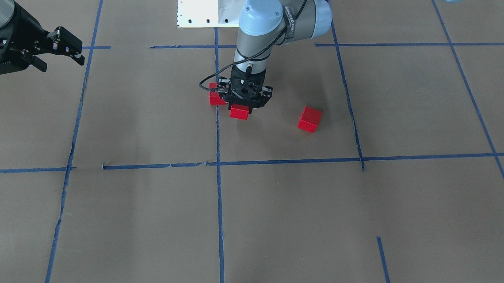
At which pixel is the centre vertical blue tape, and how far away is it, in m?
(220, 220), 0.776 m
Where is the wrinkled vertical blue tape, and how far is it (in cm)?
(339, 61), 99.7 cm
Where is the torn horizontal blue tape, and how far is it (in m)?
(136, 166), 0.820 m
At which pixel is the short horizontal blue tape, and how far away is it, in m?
(40, 169), 0.809 m
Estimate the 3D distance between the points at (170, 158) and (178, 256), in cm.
25.3
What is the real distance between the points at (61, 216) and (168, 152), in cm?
30.1
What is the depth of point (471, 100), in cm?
95.9
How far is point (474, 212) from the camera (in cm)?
81.2
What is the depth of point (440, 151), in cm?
88.1
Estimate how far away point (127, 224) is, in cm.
76.2
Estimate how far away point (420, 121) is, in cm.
92.0
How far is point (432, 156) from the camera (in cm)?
87.5
